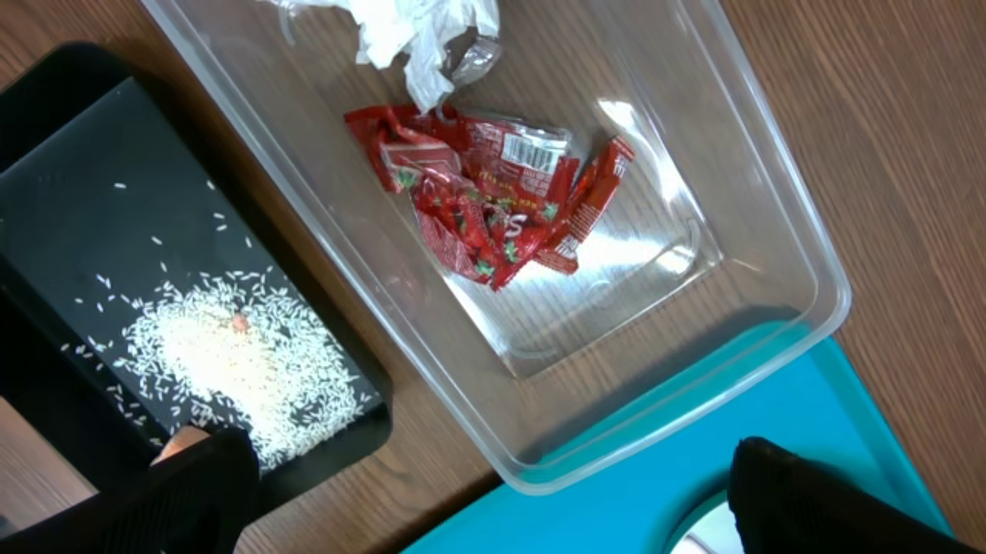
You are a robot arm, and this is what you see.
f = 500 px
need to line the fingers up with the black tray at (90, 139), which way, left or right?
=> left
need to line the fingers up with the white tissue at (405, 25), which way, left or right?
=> left
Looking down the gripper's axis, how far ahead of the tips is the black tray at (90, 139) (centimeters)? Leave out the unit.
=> 22.7
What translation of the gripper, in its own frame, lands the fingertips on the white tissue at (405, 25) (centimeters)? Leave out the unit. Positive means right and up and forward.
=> [-4.1, 7.6, 19.5]
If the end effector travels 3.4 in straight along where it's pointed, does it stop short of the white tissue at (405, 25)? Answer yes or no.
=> yes
